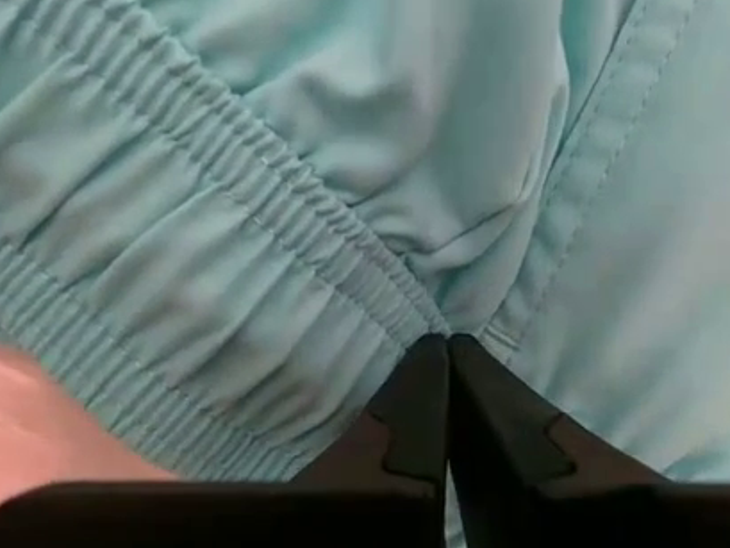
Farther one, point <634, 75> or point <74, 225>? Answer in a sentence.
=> Point <634, 75> is the more distant one.
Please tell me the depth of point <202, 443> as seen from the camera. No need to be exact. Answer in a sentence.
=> The depth is 10 cm.
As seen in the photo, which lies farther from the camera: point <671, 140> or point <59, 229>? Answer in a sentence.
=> That's point <671, 140>.
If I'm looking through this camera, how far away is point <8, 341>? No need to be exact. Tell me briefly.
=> Close to 10 cm.
